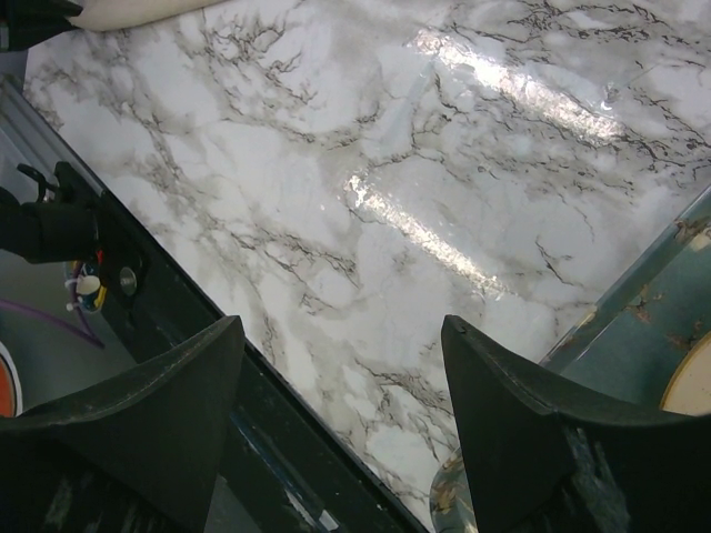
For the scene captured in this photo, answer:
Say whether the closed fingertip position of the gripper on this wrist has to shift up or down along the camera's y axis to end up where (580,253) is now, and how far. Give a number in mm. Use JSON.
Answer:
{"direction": "up", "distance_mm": 27}

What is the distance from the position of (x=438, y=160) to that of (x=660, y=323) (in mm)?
142

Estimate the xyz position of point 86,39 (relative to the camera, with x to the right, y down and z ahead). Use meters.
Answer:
(-0.288, -0.243, 0.456)

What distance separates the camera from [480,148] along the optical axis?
24.4cm

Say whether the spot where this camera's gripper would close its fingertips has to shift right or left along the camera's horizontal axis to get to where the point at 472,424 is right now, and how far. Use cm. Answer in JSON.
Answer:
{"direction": "right", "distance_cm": 3.5}

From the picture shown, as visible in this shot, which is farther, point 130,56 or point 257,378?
point 130,56

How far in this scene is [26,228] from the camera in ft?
1.307

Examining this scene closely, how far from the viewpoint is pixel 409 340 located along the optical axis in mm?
282

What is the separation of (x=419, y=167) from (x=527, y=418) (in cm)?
21.0

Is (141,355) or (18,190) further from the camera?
(18,190)

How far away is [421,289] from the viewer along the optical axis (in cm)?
27.3

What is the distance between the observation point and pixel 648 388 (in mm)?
207

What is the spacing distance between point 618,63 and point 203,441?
23.4 cm

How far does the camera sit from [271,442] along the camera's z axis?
36.6 centimetres

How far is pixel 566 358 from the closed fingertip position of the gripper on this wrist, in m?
0.135

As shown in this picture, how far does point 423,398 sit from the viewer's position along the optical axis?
281 millimetres

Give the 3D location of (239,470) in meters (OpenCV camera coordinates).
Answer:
(-0.106, 0.180, 0.387)

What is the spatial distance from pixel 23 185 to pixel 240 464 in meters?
0.486

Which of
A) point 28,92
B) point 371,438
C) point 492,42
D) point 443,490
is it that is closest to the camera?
point 492,42

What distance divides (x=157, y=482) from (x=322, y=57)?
28.0 centimetres

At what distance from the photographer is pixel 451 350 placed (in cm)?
13.6

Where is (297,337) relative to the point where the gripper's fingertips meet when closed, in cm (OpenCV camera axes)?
(-4.1, 3.3, 18.7)

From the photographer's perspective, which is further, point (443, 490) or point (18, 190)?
point (18, 190)

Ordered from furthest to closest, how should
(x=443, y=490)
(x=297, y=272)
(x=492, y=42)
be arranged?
(x=297, y=272) → (x=443, y=490) → (x=492, y=42)

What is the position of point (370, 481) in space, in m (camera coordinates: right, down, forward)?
(0.009, 0.154, 0.315)

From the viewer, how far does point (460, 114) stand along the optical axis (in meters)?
0.247
